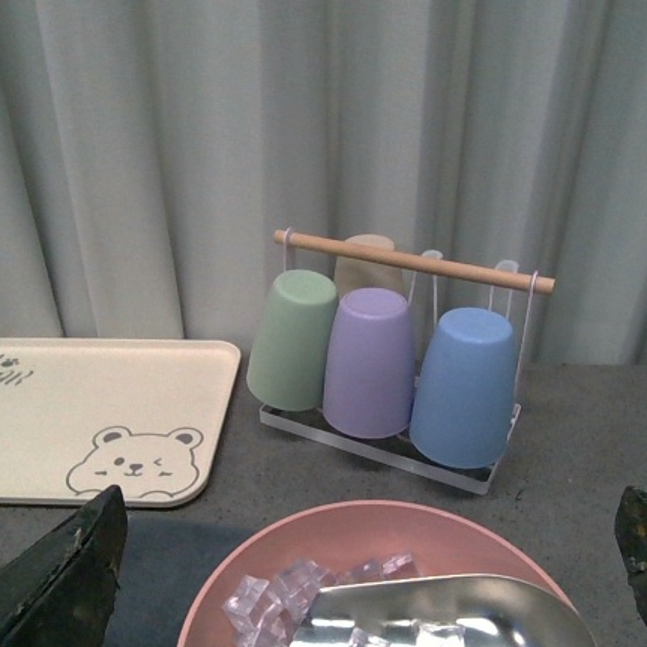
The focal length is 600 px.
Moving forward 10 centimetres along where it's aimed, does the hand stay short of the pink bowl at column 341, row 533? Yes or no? yes
